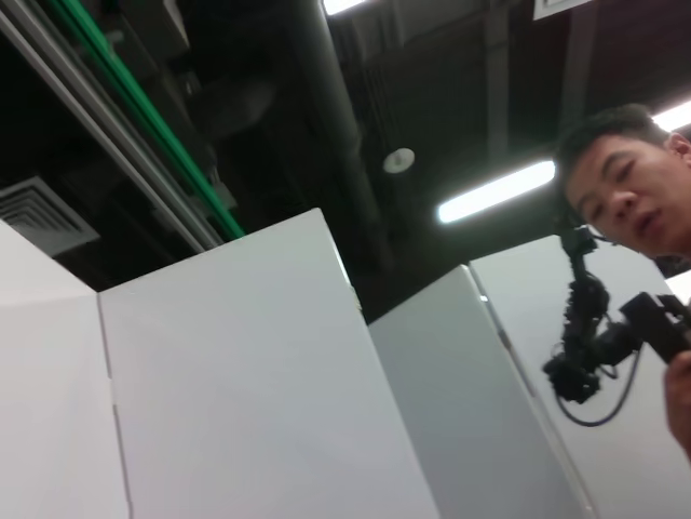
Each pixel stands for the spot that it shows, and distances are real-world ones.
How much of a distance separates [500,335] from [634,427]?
30.3 centimetres

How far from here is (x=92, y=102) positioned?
2.09 metres

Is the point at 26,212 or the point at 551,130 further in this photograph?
the point at 551,130

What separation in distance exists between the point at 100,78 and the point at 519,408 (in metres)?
1.66

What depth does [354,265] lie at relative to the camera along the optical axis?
4.70 meters

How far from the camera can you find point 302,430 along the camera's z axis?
0.88m

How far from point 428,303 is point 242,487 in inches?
30.34

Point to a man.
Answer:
(632,178)

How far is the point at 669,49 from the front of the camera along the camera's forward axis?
3.62 metres

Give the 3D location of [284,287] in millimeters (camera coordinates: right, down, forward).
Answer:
(-81, 37, 985)

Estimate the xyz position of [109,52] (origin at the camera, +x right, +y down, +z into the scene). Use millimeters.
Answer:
(-710, -654, 2061)

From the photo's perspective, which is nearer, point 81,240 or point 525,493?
point 525,493

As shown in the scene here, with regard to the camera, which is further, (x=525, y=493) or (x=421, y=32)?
(x=421, y=32)

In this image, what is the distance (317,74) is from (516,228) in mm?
2580

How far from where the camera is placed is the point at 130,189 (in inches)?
101.64

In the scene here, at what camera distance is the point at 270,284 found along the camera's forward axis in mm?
990

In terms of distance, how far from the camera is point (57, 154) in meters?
2.27

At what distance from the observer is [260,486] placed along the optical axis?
2.783 feet
